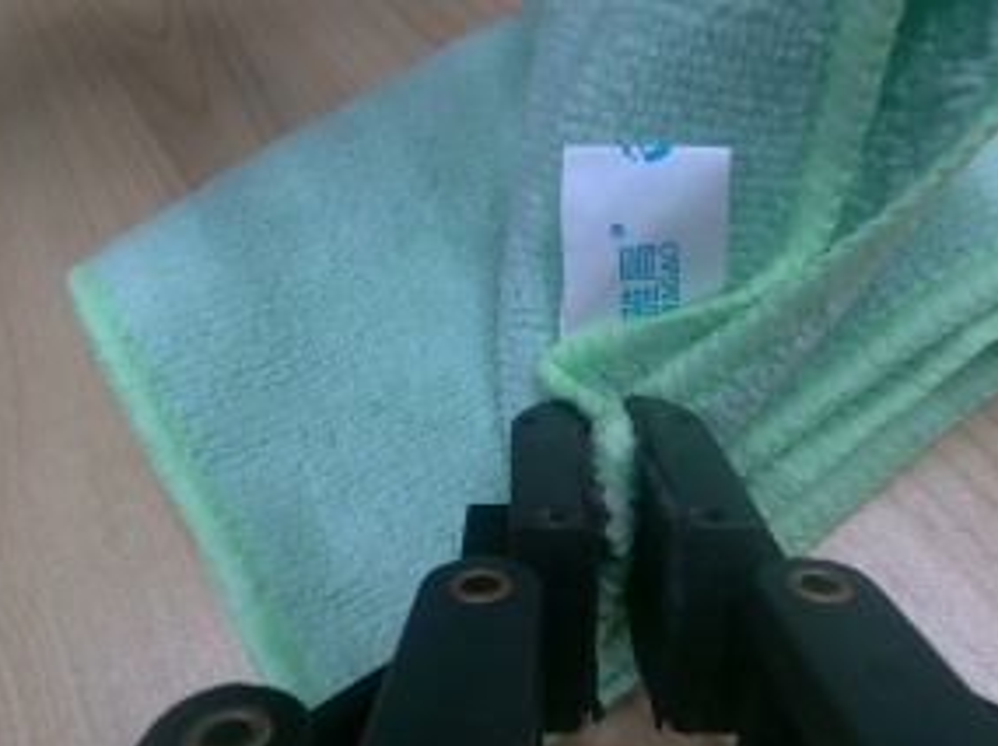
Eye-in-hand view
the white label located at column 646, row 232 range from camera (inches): 3.9
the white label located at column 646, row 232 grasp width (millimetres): 21
